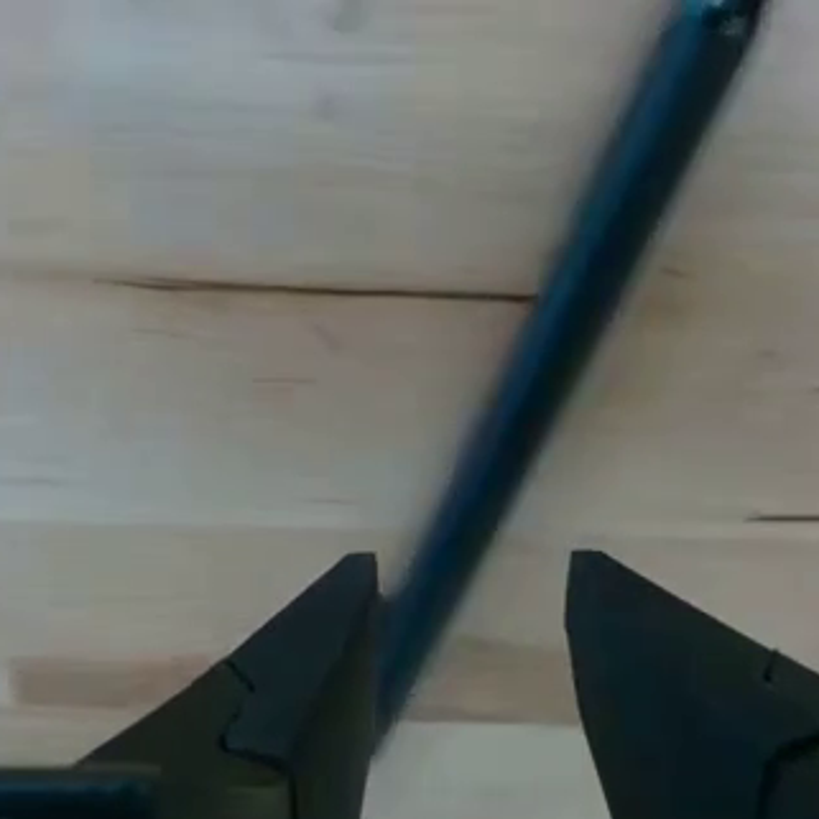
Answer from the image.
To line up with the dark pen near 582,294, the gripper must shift right.
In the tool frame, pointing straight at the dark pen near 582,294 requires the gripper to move up.
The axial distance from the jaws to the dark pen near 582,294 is 0.4 inches.
